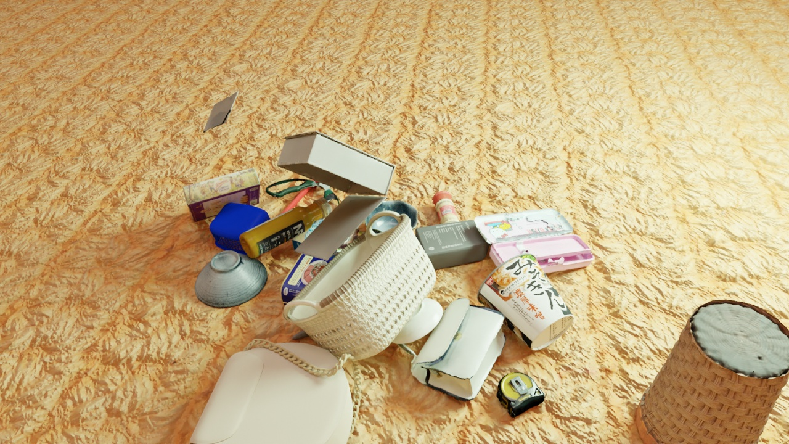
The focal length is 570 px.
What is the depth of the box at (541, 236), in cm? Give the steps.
Edge pixels: (489, 256), (588, 245)
True size ≈ 18.9 cm
Size in the image = √((588 − 489)² + (256 − 245)²) = 100 px
Distance = focal length × true size / size in the image = 570 × 18.9 / 100 = 107.7 cm
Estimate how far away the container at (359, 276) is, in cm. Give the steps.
Edge pixels: (413, 224), (306, 334)
True size ≈ 24.6 cm
Size in the image = √((413 − 306)² + (334 − 224)²) = 153 px
Distance = focal length × true size / size in the image = 570 × 24.6 / 153 = 91.6 cm
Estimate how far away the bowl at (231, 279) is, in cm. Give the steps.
Edge pixels: (196, 279), (267, 279)
True size ≈ 13.3 cm
Size in the image = 267 − 196 = 71 px
Distance = focal length × true size / size in the image = 570 × 13.3 / 71 = 106.8 cm
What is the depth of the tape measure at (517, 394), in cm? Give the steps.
Edge pixels: (500, 402), (535, 381)
True size ≈ 6.2 cm
Size in the image = √((535 − 500)² + (402 − 381)²) = 41 px
Distance = focal length × true size / size in the image = 570 × 6.2 / 41 = 86.2 cm
